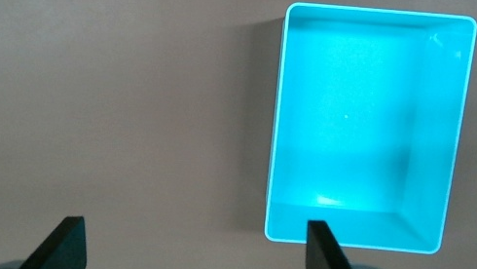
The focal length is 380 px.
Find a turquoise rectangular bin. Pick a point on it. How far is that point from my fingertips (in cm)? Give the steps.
Where the fingertips would meet: pixel (199, 226), depth ≈ 16.4 cm
Turquoise rectangular bin: pixel (300, 146), depth ≈ 59.5 cm
Ahead = object depth - fingertip depth = 59.5 - 16.4 = 43.1 cm
Right of the fingertips ≈ 13.1 cm
Down from the fingertips ≈ 3.1 cm
Straight-line distance = √(ahead² + right² + down²) = √(43.1² + 13.1² + 3.1²) = 45.2 cm
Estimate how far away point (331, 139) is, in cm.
59.2
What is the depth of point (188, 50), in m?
0.58
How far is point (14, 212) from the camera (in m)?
0.63
